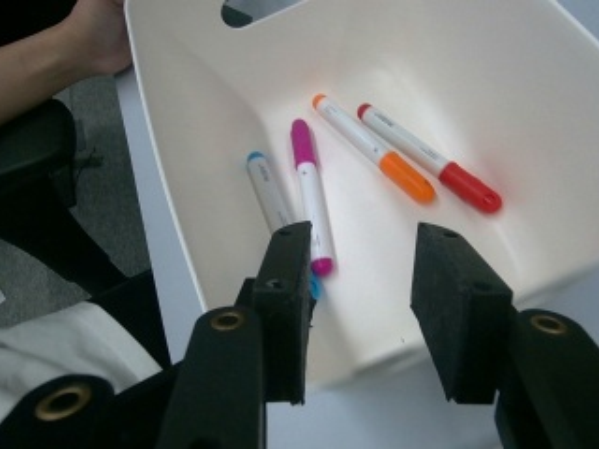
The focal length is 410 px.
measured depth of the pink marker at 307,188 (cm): 30.5
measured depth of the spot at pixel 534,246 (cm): 25.2
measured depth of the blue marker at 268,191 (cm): 30.6
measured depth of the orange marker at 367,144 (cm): 30.8
